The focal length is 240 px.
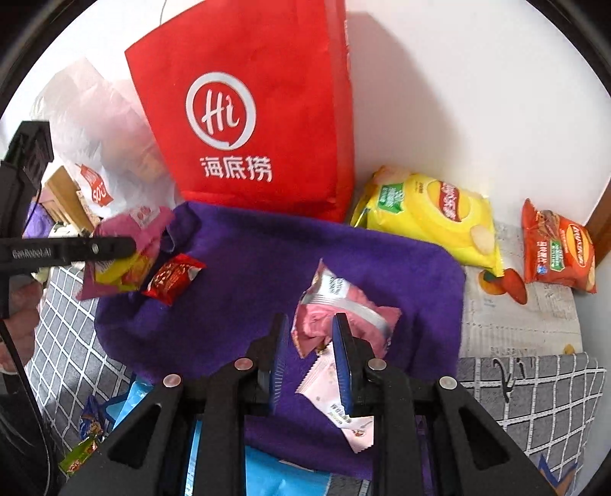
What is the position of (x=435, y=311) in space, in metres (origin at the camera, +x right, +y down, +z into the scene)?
(0.105, 0.044, 0.174)

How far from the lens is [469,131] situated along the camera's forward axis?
206 mm

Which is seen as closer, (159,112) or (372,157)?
(159,112)

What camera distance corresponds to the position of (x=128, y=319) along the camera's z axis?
20.5cm

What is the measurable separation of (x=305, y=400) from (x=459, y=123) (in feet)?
1.079

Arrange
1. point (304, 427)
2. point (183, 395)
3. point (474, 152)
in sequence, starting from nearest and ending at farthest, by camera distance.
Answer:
point (183, 395) → point (304, 427) → point (474, 152)

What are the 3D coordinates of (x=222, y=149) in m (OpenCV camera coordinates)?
(-0.090, -0.113, 0.210)

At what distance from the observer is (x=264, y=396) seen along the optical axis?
2.60 inches

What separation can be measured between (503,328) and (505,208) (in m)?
0.194

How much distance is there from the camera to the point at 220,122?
18.4 cm

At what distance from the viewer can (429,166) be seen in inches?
10.34

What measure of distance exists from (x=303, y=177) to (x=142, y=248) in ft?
0.513

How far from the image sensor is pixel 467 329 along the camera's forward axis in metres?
0.183

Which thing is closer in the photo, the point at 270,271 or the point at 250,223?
the point at 270,271

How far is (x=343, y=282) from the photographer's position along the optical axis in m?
0.171

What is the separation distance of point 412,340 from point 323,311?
0.084 m

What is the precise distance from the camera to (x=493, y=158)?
215mm

